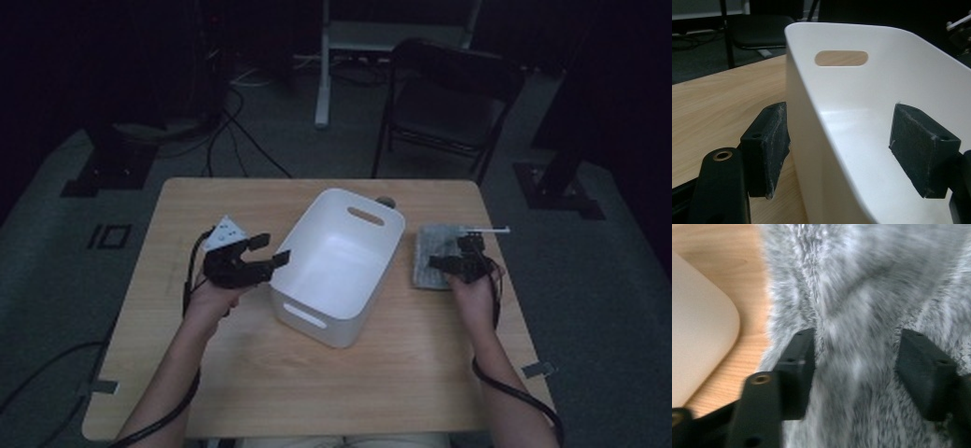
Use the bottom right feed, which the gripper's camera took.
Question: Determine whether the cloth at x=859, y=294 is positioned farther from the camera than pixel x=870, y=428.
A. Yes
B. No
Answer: A.

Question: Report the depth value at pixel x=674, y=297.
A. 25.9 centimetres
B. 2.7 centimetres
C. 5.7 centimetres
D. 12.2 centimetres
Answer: D.

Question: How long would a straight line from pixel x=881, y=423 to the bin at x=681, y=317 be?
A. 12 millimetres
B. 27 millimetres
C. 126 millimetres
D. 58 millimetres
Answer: C.

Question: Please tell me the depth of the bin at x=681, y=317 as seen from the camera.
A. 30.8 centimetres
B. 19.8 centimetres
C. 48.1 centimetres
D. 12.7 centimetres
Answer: D.

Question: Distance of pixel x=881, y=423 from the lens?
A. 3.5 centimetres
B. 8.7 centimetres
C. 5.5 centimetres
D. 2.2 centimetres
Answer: B.

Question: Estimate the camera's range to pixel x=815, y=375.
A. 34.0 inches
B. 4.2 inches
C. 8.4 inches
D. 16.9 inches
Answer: B.

